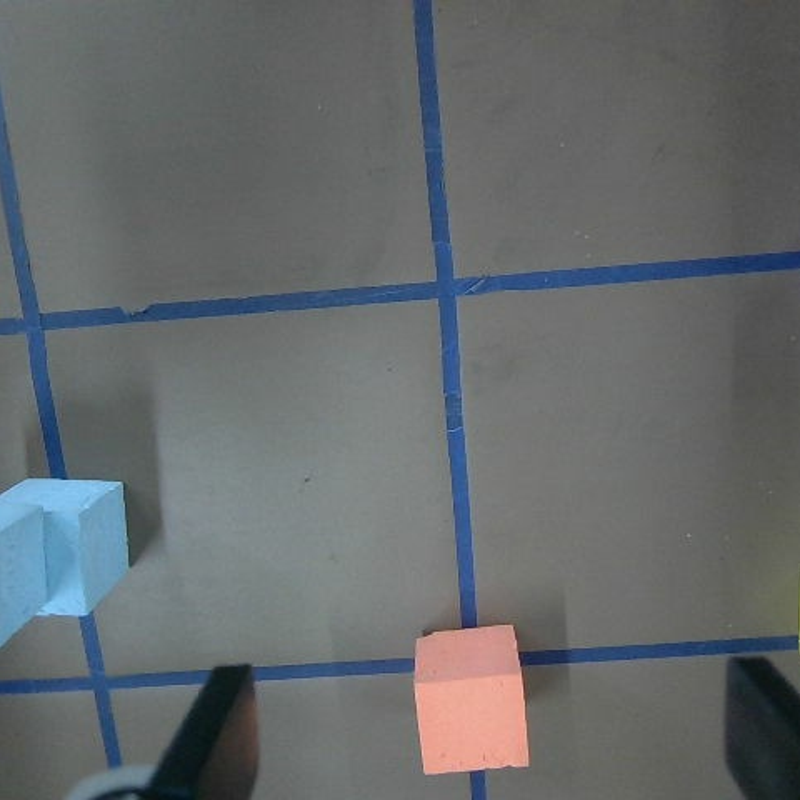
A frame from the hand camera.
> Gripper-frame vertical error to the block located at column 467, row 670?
down by 127 millimeters
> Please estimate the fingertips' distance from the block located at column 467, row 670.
297 millimeters
